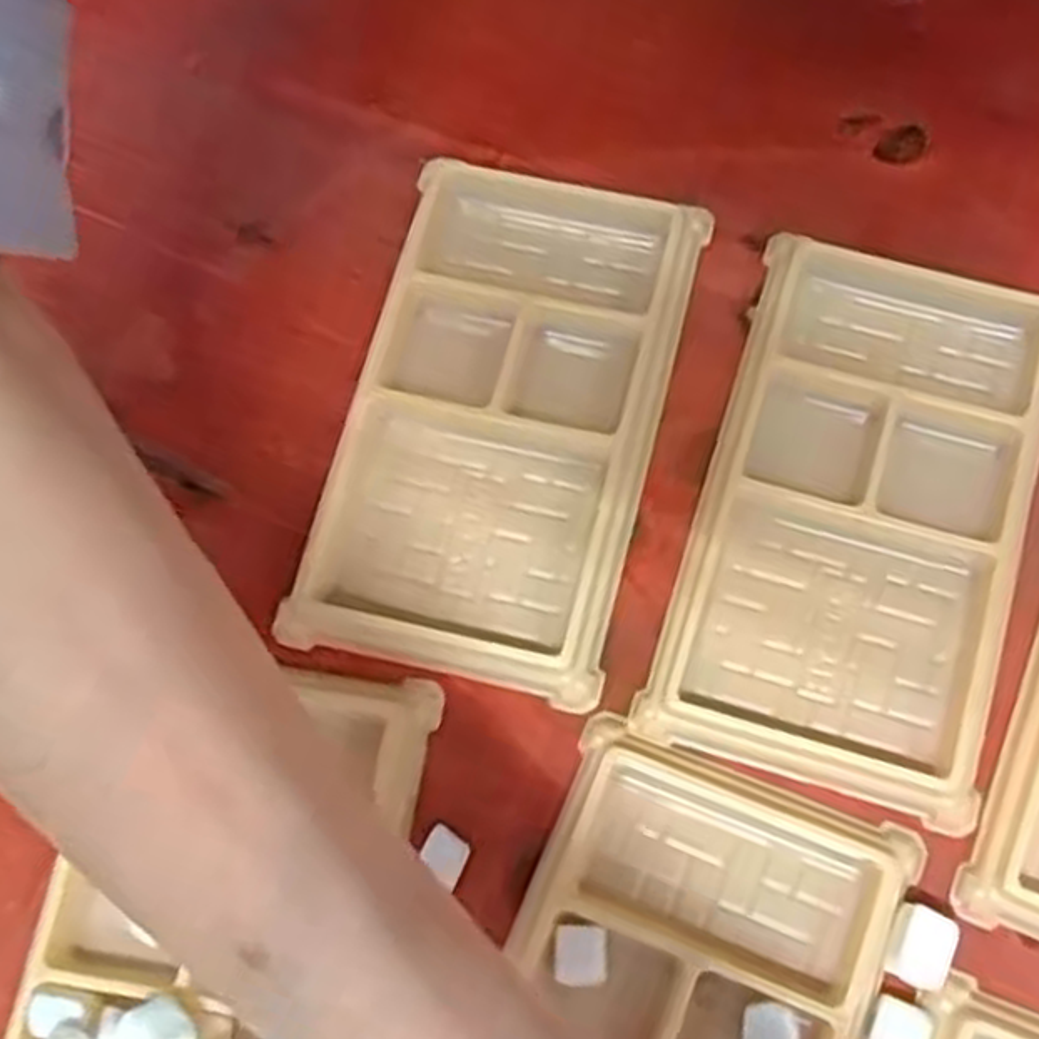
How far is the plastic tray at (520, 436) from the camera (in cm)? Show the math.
Endpoints: (548, 178), (432, 673)
Real span ≈ 12.9 cm
Span in pixels = √((548 - 432)² + (673 - 178)²) = 508 px
Focal length ≈ 1140 px
Depth = focal length × real span / span in pixels = 1140 × 12.9 / 508 = 28.9 cm
